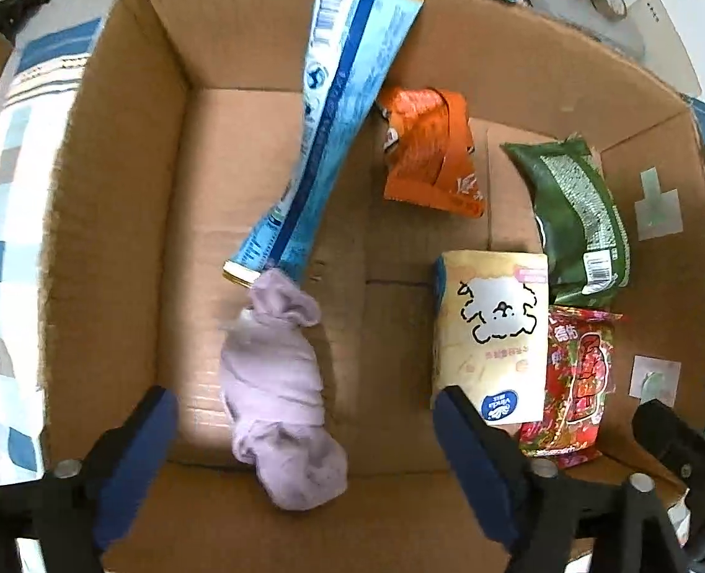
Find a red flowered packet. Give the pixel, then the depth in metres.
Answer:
(576, 378), 0.207 metres

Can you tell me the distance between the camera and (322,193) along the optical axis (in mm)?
164

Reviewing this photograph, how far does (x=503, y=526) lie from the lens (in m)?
0.067

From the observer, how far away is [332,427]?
0.213m

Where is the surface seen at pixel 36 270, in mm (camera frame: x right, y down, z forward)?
(-202, -11, 183)

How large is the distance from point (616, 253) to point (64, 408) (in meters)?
0.289

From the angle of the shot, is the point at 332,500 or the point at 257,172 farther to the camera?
the point at 257,172

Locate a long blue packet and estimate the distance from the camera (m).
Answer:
[336,111], 0.142 m

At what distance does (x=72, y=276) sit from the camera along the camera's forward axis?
0.112 meters

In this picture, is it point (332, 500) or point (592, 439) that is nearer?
point (332, 500)

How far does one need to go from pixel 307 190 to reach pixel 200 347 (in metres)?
0.111

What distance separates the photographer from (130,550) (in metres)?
0.107

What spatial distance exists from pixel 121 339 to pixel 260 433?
0.259 feet

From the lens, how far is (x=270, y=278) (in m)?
0.170

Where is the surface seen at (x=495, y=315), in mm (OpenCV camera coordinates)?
(73, 15, 185)

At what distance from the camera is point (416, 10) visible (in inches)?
4.87

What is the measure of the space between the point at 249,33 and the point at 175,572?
0.247 metres

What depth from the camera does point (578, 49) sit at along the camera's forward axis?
0.483 feet

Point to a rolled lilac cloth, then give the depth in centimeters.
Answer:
[281,391], 16.4 centimeters

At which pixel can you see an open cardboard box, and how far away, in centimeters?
(101,235), 13.2 centimeters

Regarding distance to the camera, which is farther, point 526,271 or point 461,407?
point 526,271
